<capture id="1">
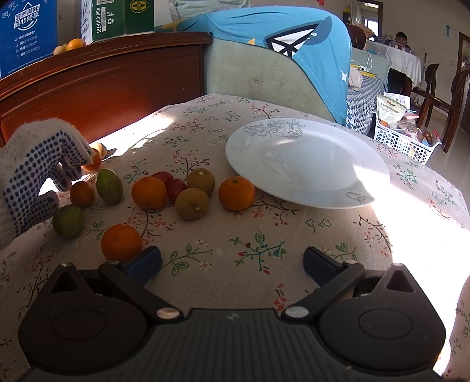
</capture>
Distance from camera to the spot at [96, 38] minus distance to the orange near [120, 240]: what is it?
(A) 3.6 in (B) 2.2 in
(A)
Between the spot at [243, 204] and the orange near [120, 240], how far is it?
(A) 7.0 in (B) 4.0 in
(B)
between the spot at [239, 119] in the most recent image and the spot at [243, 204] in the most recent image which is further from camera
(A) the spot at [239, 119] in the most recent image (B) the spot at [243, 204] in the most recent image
(A)
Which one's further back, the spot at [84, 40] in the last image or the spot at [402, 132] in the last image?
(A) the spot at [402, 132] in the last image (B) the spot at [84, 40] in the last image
(A)
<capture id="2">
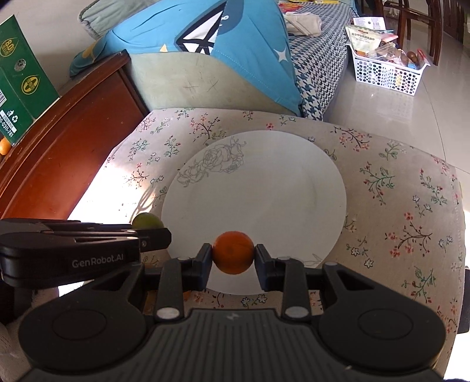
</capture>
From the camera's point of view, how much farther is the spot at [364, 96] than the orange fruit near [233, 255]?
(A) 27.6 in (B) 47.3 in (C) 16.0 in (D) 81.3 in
(A)
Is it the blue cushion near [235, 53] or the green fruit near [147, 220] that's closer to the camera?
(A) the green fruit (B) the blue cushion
(A)
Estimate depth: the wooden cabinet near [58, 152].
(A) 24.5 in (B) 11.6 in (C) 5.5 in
(B)
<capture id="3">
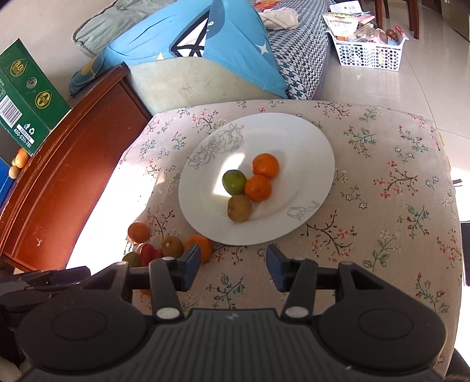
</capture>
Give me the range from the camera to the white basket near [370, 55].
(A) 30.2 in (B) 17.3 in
(A)
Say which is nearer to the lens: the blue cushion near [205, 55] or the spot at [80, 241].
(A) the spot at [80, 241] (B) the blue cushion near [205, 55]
(B)
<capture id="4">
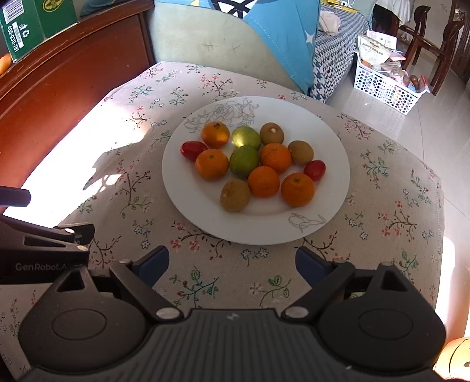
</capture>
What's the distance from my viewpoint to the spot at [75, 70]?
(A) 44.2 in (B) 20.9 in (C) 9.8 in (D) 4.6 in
(C)
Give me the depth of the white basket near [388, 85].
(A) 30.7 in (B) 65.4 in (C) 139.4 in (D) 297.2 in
(A)
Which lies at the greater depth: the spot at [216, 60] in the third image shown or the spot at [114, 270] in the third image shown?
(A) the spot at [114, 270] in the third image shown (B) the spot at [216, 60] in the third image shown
(B)
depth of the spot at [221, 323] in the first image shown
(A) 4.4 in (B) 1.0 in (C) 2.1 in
(C)
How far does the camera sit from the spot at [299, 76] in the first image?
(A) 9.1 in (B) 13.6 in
(B)
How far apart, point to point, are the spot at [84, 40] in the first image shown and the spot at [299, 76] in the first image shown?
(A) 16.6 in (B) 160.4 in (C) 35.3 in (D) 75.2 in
(A)
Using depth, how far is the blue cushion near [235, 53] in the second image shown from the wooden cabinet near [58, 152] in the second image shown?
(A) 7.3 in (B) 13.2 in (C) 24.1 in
(B)
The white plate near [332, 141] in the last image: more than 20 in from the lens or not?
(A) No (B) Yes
(A)
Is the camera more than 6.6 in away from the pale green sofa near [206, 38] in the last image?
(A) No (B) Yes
(B)
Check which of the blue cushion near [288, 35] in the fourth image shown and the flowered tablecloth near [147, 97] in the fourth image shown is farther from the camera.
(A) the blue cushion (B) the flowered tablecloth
(B)
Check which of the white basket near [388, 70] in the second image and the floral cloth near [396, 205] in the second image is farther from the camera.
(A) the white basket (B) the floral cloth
(A)
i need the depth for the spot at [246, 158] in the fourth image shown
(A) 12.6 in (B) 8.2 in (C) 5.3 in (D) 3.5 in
(B)
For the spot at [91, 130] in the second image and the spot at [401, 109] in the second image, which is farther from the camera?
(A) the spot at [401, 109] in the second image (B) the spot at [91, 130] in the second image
(A)
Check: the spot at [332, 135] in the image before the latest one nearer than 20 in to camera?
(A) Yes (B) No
(A)
